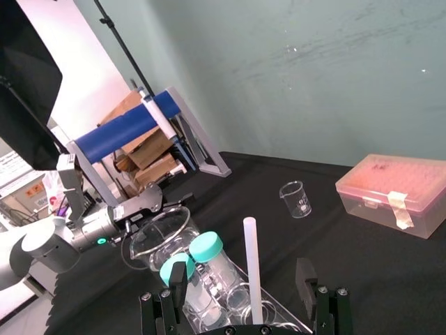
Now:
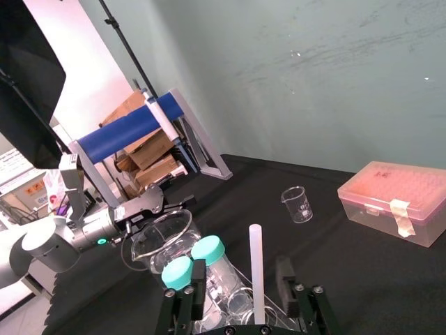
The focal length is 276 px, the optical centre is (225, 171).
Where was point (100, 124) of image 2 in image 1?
[98, 124]
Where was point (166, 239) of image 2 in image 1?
[165, 237]
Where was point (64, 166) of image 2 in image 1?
[62, 166]
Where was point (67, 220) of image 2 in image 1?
[67, 220]
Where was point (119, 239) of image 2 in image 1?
[119, 238]
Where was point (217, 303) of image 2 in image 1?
[216, 299]
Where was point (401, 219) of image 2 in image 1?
[399, 211]
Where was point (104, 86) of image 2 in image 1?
[101, 86]
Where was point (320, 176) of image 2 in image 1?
[319, 170]
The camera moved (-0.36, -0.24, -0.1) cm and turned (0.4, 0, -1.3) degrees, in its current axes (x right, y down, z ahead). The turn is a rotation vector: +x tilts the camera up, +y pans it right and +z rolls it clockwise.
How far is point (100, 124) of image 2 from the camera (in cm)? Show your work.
Same point in image 1: (98, 124)
Lens distortion: small
Corrected for the turn = (98, 124) rotated by (-0.4, 0, 1.3) degrees = (99, 123)
Parallax in x = 99 - 100 = -1 px, too small to triangulate
Estimated depth: about 184.2 cm
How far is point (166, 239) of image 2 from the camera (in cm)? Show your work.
Same point in image 1: (165, 237)
Lens distortion: small
Corrected for the turn = (165, 237) rotated by (-0.4, 0, 1.3) degrees = (163, 238)
Parallax in x = 163 - 166 = -3 px, too small to triangulate
Estimated depth: about 42.7 cm
